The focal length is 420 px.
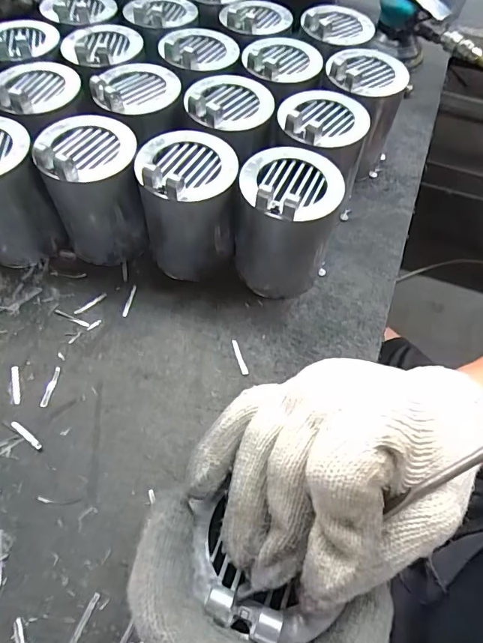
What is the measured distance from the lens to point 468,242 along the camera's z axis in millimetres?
1313

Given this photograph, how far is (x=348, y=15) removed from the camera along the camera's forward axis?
500 millimetres

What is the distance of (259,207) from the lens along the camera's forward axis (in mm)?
336

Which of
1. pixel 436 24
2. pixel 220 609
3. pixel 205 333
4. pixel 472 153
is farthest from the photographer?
pixel 472 153

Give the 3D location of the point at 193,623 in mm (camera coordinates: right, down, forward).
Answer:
(-20, 126, 176)

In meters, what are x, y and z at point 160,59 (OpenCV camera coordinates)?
(-0.083, -0.269, 0.432)

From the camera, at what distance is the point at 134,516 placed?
313mm

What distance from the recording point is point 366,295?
16.94 inches

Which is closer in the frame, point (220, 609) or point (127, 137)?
point (220, 609)

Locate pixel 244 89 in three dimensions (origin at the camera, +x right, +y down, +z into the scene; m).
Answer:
(0.003, -0.234, 0.424)

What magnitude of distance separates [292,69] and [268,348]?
304 mm

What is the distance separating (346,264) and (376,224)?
75 millimetres

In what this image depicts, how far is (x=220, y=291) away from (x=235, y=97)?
195 millimetres

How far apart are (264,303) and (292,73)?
24.7 cm

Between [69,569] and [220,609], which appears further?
[69,569]

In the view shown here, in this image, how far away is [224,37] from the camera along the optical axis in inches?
18.32

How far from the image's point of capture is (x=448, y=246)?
1.318 meters

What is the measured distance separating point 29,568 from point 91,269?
0.874 ft

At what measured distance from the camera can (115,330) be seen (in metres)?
0.396

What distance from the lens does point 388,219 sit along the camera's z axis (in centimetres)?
49.1

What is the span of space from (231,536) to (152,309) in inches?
10.15

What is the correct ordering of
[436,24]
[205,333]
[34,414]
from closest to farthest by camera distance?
[34,414]
[205,333]
[436,24]

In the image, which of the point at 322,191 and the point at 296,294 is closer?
the point at 322,191
